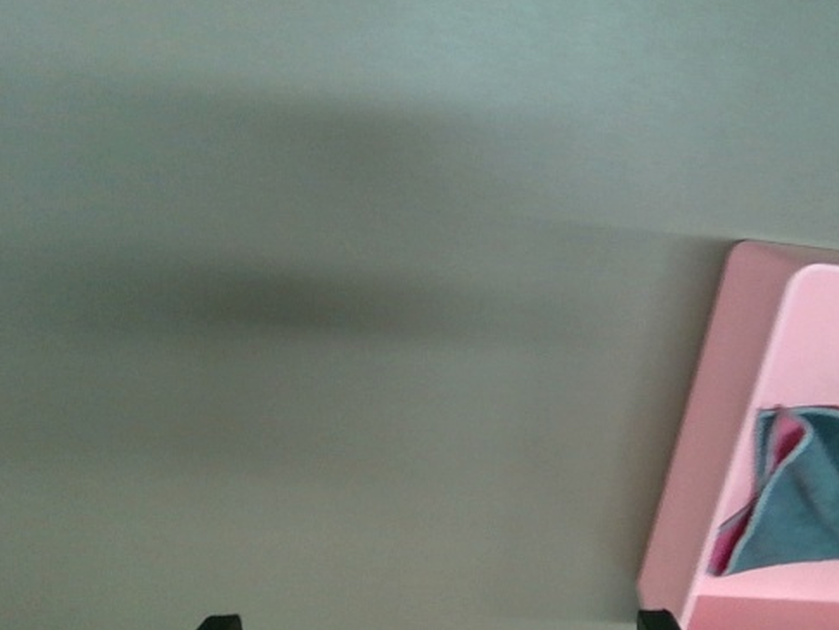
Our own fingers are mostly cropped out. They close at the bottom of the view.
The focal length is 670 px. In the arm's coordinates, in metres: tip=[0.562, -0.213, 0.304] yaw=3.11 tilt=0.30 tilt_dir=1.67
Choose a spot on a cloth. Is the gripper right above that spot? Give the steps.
Cloth: at (838, 496)
Spot straight below the gripper: (446, 285)
Error right in the picture ≈ 0.286 m
Error up in the picture ≈ -0.159 m
Picture right, in the arm's axes = (cos(yaw), sin(yaw)) = (cos(3.11), sin(3.11)) = (-1.000, 0.032)
Picture up, in the arm's axes = (-sin(yaw), cos(yaw)) = (-0.032, -1.000)
Move = error right × picture right + error up × picture up = 0.286 × (-1.000, 0.032) + (-0.159) × (-0.032, -1.000) = (-0.281, 0.168) m
Goal = tip + move = (0.562, -0.213) + (-0.281, 0.168) = (0.281, -0.045) m
Distance to move = √((-0.281)² + 0.168²) = 0.327 m
Lined up (within 0.02 m)? 0.327 ≥ 0.02, so no
